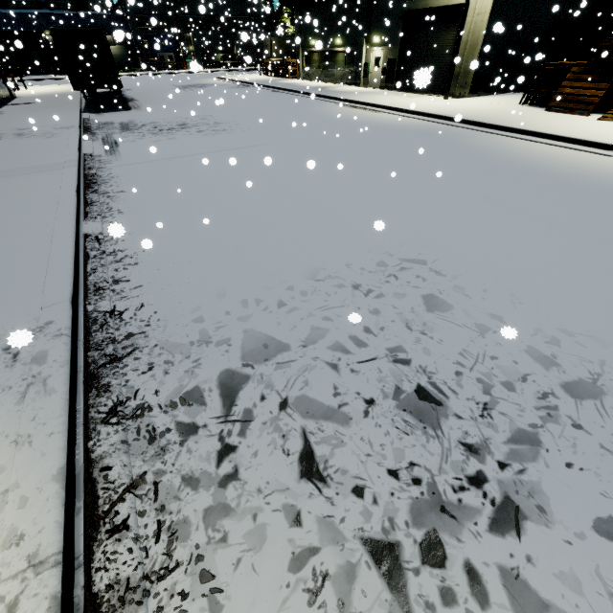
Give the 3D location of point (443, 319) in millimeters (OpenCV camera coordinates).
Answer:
(1852, 174, 4129)

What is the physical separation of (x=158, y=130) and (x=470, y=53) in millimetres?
18620

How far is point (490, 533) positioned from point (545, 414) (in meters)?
1.40

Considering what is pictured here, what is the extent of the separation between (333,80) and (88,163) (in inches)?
1108

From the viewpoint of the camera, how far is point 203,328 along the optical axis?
13.4ft

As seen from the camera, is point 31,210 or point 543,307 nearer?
point 543,307

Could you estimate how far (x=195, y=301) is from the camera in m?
4.52

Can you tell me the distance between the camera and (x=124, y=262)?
17.7ft

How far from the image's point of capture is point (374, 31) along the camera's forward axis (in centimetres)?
2398

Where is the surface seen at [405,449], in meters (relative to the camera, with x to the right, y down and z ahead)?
(0.91, 1.31, 2.81)

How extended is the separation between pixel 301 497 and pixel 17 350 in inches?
140

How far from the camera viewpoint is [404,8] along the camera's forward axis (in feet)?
69.8

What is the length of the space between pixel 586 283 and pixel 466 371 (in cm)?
299

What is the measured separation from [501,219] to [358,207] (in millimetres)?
3010

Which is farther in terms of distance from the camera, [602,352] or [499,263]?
[499,263]

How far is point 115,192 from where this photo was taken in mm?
8195

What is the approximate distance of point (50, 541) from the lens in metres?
2.08

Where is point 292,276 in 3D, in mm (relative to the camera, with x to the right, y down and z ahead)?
(-225, -489, 4965)

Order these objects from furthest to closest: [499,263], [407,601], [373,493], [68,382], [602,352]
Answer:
1. [499,263]
2. [602,352]
3. [68,382]
4. [373,493]
5. [407,601]

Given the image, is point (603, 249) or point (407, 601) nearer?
point (407, 601)

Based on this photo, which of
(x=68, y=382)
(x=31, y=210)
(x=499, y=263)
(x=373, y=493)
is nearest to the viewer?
(x=373, y=493)

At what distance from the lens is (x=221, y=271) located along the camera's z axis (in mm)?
5137

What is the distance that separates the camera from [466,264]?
5137 millimetres
